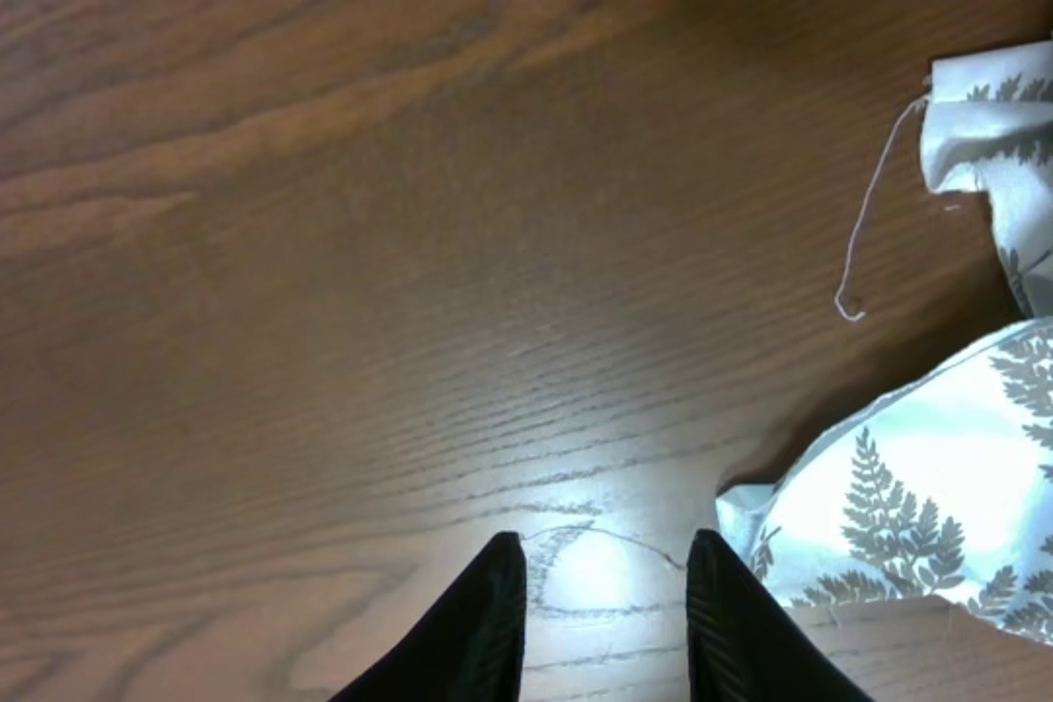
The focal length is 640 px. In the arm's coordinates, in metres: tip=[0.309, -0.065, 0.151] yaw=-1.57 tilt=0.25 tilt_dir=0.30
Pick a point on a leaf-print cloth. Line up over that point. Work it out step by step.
Leaf-print cloth: pixel (1022, 490)
Spot straight below the gripper: (638, 359)
Offset right in the image ~ 0.138 m
Offset up in the image ~ -0.038 m
Image right, in the arm's axes = (cos(yaw), sin(yaw)) = (cos(-1.57), sin(-1.57)) = (0.001, -1.000)
Image up, in the arm's axes = (-sin(yaw), cos(yaw)) = (1.000, 0.001)
Move = offset right * image right + offset up * image up = 0.138 * (0.001, -1.000) + (-0.038) * (1.000, 0.001) = (-0.038, -0.138) m
Target = tip + move = (0.309, -0.065) + (-0.038, -0.138) = (0.271, -0.203) m
Length of the move = sqrt((-0.038)**2 + (-0.138)**2) = 0.143 m
Lined up before moving (within 0.02 m)? 0.143 >= 0.02, so no
